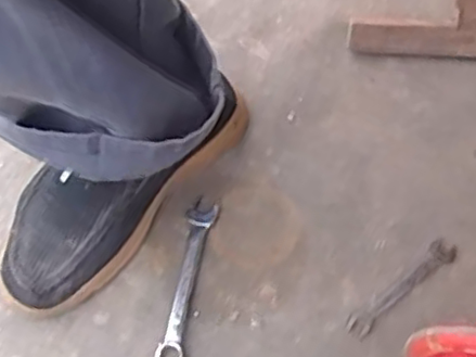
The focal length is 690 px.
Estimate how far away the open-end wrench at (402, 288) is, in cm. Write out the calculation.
Opposite edges: (351, 334), (451, 243)
True size across the line of sight ≈ 11.5 cm
Size in the image = √((451 - 351)² + (334 - 243)²) = 135 px
Depth = focal length · true size / size in the image = 690 · 11.5 / 135 = 58.8 cm
